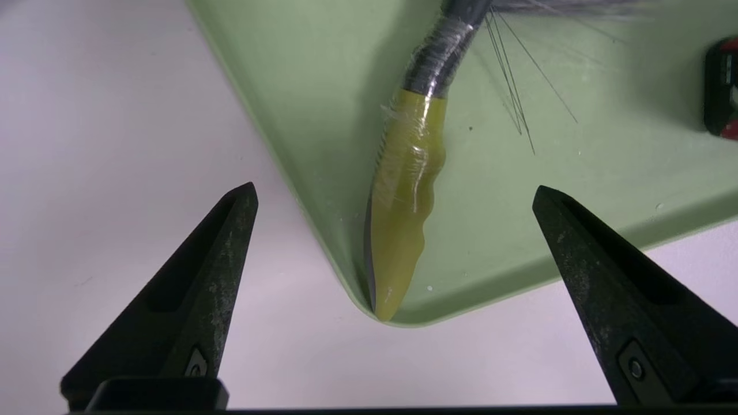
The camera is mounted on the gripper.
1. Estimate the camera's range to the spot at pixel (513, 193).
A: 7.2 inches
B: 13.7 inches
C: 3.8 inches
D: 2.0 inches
A
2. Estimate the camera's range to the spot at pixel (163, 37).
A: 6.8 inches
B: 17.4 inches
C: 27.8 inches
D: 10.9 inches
A
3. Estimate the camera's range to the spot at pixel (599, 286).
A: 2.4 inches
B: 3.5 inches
B
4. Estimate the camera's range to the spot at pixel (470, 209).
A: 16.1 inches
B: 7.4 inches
B
